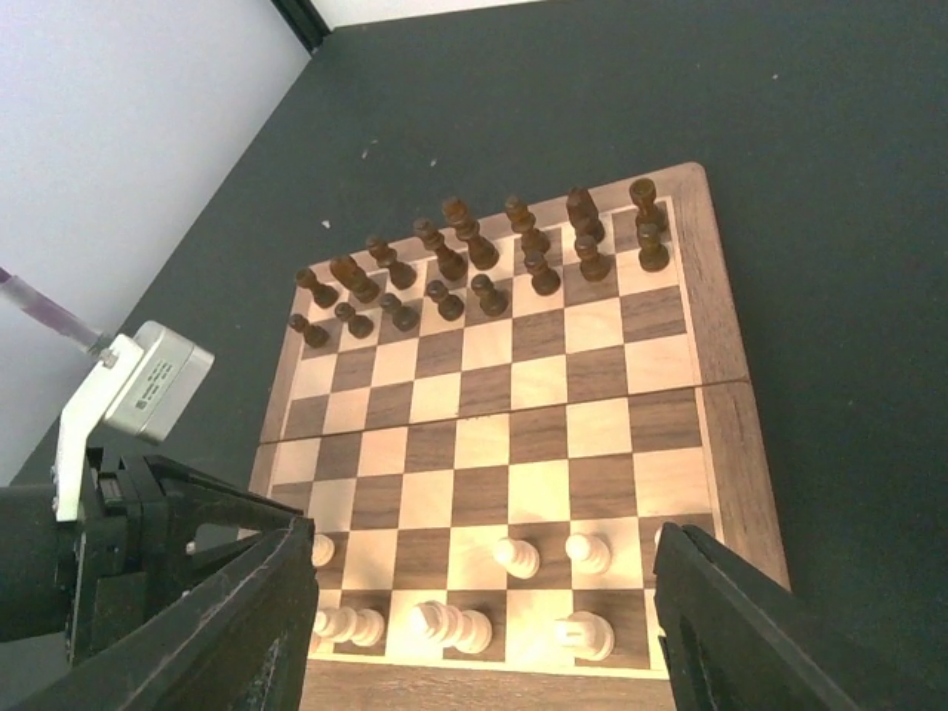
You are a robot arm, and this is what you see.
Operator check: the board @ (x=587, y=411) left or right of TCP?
Right
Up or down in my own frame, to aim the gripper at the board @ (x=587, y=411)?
Down
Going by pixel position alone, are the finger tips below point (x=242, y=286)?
Yes
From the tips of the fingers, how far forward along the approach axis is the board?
Roughly 0.176 m
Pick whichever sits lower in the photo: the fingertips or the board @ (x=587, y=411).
The fingertips
